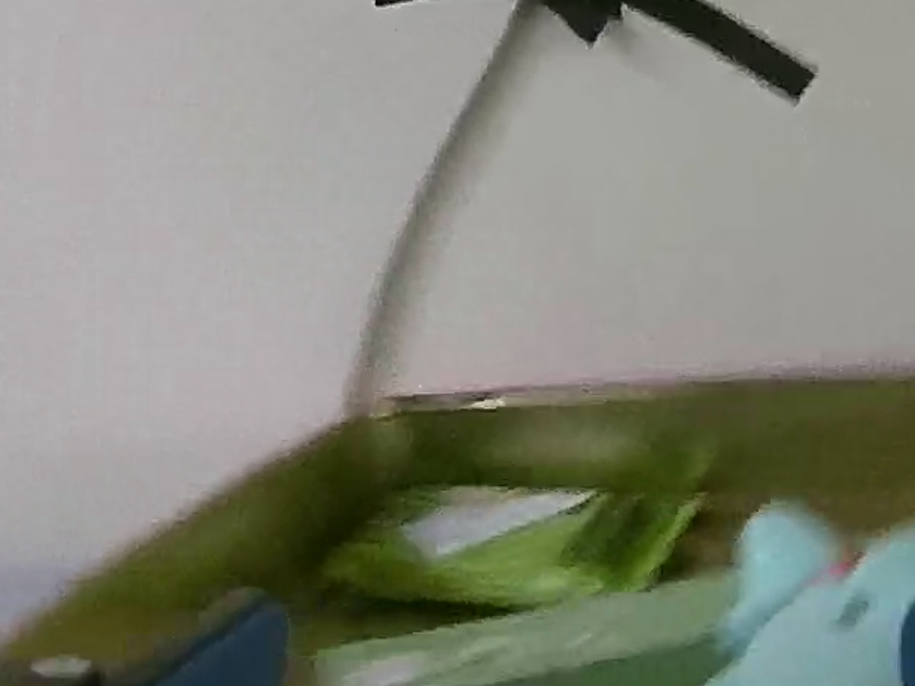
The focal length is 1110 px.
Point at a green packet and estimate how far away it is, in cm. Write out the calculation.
Pixel: (443, 543)
Opposite edges: (345, 542), (672, 553)
Apparent size = sqrt((672 - 345)^2 + (553 - 542)^2) = 327 px
Real size: about 13.5 cm
Depth = focal length * real size / apparent size = 1110 * 13.5 / 327 = 45.8 cm
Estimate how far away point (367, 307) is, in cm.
49.9
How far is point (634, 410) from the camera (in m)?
0.483
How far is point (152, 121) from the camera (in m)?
0.468
